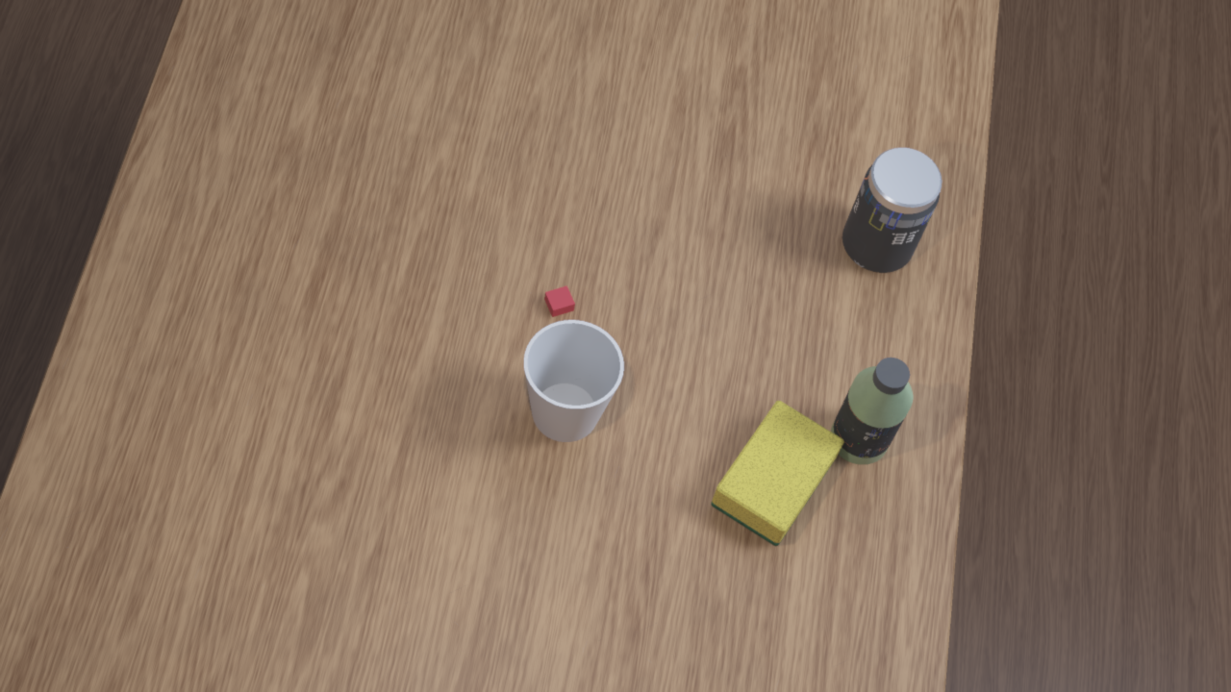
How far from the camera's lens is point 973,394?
9.156 feet

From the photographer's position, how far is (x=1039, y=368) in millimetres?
2825

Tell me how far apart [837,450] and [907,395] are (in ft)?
0.284

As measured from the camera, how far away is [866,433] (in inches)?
63.73

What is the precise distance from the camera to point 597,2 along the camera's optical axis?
1898 mm

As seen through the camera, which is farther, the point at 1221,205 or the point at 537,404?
the point at 1221,205

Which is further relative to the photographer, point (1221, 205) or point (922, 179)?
point (1221, 205)

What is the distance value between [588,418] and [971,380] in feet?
4.378

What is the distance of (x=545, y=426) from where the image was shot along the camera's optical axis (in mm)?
1628

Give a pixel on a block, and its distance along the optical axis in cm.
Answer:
(560, 301), 170.6 cm

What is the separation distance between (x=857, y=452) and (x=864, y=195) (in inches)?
9.54

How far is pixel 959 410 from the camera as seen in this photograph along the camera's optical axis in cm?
171.0

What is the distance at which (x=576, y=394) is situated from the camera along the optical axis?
1.672 metres

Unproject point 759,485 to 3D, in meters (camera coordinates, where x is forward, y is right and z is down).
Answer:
(1.609, 0.127, 0.124)

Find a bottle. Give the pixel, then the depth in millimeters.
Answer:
[873,411], 1590 millimeters

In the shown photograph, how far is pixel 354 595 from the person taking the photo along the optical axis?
156.1 cm

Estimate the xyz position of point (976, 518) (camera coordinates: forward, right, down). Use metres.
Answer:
(2.690, 0.534, 0.255)

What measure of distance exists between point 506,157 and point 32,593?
610 millimetres

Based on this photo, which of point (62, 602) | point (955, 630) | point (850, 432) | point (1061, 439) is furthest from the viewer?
point (1061, 439)
